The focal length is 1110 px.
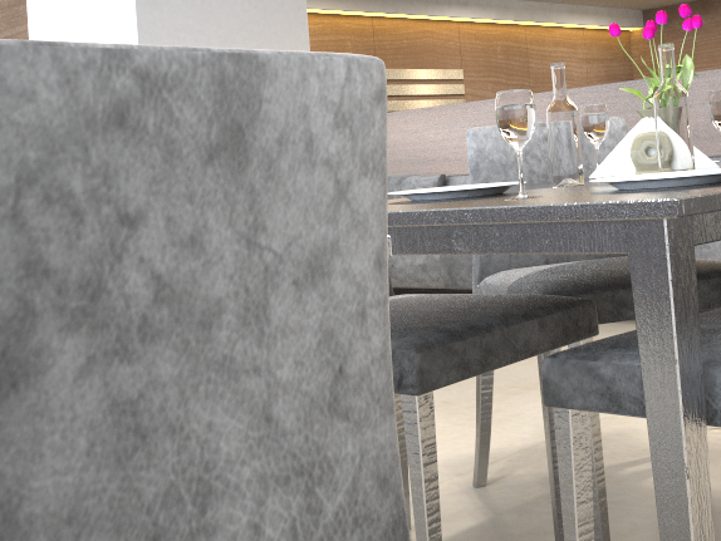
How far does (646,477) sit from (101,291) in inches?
78.1

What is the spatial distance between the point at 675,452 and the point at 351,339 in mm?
570

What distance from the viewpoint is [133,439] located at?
0.59m

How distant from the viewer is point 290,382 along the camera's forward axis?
664mm

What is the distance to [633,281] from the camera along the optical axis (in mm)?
1148

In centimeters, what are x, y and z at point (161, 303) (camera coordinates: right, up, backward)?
(-10, -2, -59)

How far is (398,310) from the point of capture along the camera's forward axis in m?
1.76

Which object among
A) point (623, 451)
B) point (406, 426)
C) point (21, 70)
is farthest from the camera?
point (623, 451)

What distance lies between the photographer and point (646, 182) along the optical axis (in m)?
1.36

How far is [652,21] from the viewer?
1.75 meters

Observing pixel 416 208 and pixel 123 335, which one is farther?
pixel 416 208

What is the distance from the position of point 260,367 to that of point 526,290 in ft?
4.69

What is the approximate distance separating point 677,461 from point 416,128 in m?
5.14

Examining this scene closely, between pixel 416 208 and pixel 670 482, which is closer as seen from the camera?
pixel 670 482

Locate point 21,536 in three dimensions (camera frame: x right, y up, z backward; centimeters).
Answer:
(-15, -12, -55)

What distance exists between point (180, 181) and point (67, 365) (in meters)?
0.11

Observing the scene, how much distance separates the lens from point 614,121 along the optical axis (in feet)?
7.96

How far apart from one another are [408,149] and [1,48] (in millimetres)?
5801

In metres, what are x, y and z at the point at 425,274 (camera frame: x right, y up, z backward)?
(0.30, -0.02, -5.11)

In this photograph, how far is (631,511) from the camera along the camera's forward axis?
2.16 metres

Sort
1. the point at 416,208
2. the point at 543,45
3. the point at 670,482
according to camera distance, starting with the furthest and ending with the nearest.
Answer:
1. the point at 543,45
2. the point at 416,208
3. the point at 670,482

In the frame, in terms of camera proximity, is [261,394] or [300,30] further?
[300,30]

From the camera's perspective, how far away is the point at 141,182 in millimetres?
569
